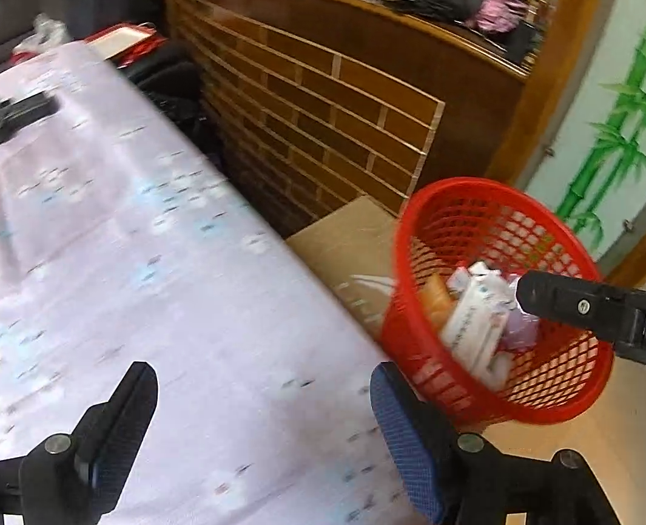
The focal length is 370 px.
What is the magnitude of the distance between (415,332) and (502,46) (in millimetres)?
464

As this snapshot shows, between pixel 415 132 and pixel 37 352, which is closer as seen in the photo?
pixel 37 352

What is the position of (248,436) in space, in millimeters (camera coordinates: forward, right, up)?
(192, -39, -99)

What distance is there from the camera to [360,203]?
0.524m

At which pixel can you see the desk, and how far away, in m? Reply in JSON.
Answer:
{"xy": [145, 291], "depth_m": 0.235}

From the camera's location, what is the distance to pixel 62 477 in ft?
0.170

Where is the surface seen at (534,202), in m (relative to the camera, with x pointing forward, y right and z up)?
(0.301, 0.197, 0.055)

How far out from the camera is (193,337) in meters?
0.222

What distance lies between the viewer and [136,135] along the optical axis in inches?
13.04

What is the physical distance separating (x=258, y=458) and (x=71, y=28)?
1443 mm

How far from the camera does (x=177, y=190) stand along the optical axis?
0.291 metres

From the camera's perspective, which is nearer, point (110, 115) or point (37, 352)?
point (37, 352)

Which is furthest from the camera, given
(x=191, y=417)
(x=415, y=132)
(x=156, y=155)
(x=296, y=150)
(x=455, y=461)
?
(x=296, y=150)

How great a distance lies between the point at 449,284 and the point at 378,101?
38.5cm

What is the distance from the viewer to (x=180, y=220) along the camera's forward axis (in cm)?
27.4

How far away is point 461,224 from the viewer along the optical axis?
0.326 meters

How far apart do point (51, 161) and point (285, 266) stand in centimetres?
27.8

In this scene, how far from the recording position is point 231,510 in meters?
0.166
